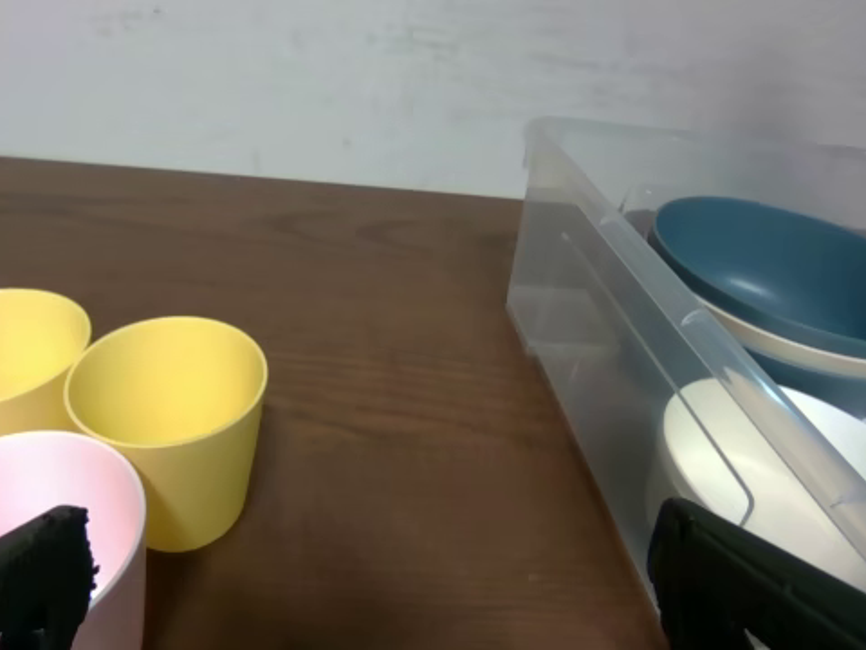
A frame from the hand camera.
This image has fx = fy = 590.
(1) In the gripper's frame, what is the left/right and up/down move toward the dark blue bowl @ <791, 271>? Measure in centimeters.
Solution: Right by 30.0 cm, then down by 7.1 cm.
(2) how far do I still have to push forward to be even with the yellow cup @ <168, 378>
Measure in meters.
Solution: 0.164 m.
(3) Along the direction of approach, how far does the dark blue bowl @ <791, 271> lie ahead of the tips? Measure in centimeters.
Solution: 30.9 cm.
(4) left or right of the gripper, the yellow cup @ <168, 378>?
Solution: Left.
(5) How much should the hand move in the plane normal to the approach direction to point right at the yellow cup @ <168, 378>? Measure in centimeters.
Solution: Left by 8.9 cm, then down by 7.0 cm.
